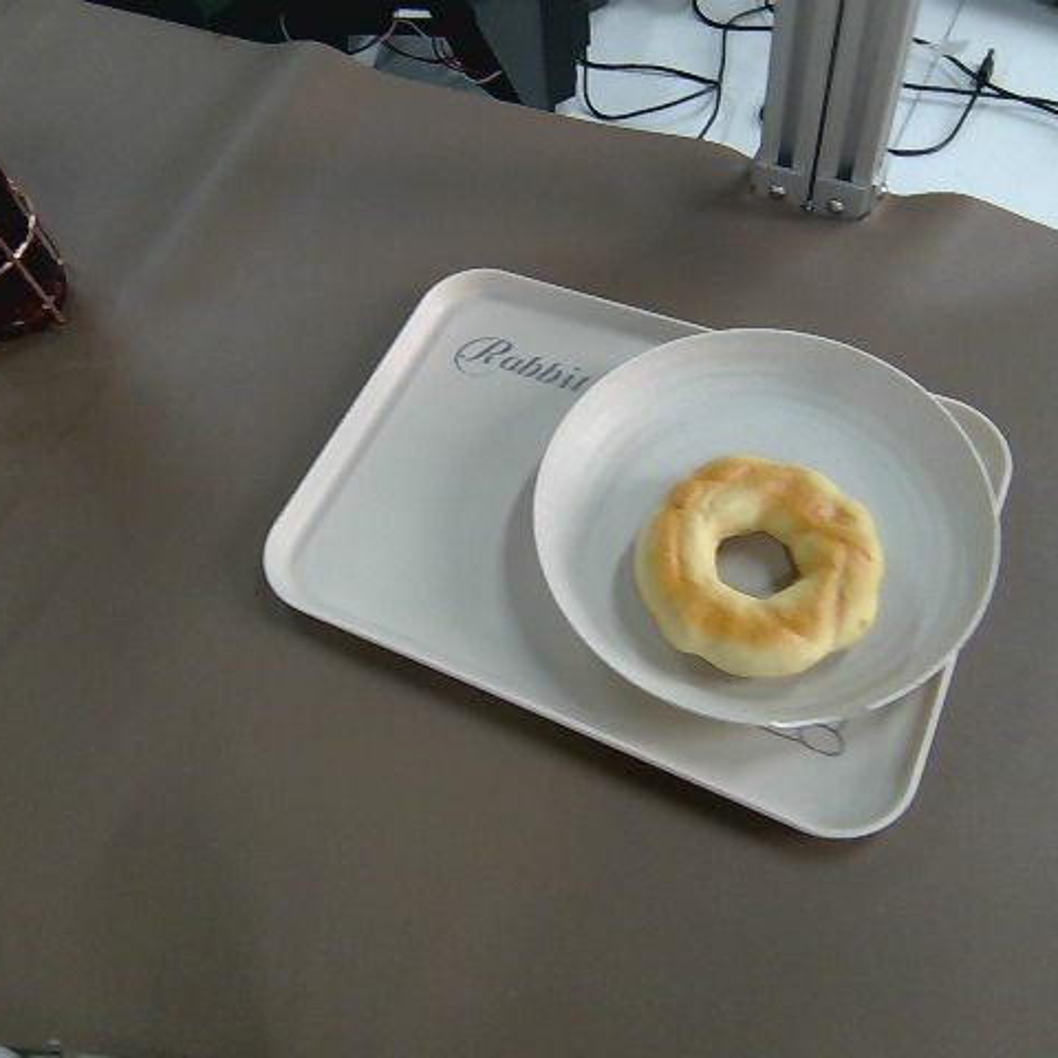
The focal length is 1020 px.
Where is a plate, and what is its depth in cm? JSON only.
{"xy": [776, 395], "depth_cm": 49.9}
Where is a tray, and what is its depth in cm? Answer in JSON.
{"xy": [400, 541], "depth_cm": 49.4}
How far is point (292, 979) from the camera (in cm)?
40.3
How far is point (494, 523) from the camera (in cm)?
49.2
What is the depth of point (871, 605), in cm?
41.9
